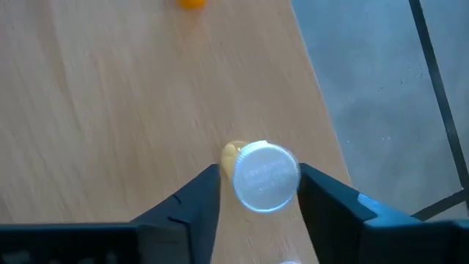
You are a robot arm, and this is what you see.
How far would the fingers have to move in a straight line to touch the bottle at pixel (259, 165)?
21 millimetres
